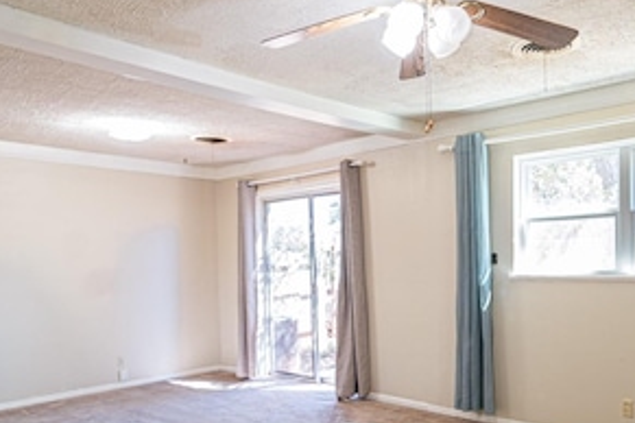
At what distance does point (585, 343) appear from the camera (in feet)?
12.6

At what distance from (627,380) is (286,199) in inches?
161

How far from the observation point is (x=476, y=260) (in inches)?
174

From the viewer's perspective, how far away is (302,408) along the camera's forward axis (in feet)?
16.9

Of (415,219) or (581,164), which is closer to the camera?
(581,164)

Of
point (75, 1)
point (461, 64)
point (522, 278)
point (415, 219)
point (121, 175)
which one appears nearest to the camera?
point (75, 1)

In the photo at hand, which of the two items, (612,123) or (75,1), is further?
(612,123)

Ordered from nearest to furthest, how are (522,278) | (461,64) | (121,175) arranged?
(461,64)
(522,278)
(121,175)

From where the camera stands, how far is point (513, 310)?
4281 mm

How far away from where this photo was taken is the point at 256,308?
679 cm

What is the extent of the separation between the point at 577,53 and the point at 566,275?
152 cm

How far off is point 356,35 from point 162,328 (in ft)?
15.5

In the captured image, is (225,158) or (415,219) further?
(225,158)

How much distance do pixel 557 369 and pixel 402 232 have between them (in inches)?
69.6

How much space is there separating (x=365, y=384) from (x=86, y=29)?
141 inches

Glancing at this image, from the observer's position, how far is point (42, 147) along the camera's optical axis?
6.08 metres

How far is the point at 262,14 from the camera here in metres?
2.87

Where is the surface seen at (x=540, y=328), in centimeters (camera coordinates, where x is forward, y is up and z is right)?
(412, -84, 160)

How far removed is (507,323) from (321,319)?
8.16 feet

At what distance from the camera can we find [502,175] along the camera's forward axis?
445 cm

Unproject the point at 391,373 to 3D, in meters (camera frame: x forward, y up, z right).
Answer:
(5.22, -1.45, 0.67)

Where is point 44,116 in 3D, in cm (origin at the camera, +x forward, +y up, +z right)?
(486, 64, -191)

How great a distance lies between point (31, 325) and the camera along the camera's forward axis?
5960 mm
